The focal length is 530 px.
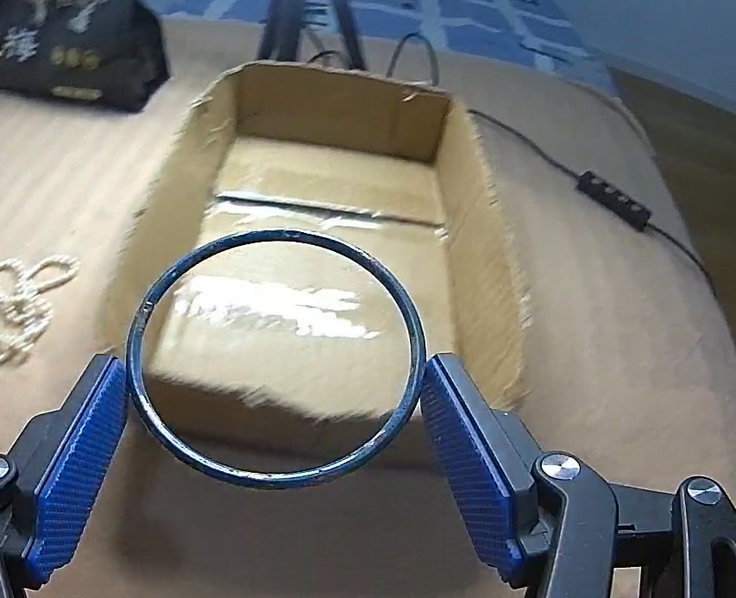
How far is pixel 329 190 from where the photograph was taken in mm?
349

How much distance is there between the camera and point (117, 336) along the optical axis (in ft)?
0.632

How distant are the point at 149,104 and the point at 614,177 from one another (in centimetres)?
42.2

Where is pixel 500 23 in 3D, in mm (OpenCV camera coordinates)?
(214, -401, 708)

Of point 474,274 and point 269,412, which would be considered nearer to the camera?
point 269,412

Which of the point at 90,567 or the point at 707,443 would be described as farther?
the point at 707,443

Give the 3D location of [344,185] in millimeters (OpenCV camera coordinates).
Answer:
(-15, -76, 355)

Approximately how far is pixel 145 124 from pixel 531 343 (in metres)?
0.327

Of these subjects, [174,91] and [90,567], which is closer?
[90,567]

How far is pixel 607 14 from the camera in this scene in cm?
143.3

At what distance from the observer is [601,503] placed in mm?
73

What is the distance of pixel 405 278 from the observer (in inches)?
12.32

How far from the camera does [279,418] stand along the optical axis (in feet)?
0.616

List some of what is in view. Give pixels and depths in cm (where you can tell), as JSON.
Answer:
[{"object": "box", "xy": [467, 202], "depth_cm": 31.8}, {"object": "bangle", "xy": [275, 358]}]

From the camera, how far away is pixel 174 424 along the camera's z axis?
0.215 metres

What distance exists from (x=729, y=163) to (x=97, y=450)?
1705 millimetres

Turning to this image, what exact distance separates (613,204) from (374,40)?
0.322 metres

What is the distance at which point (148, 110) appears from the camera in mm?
393
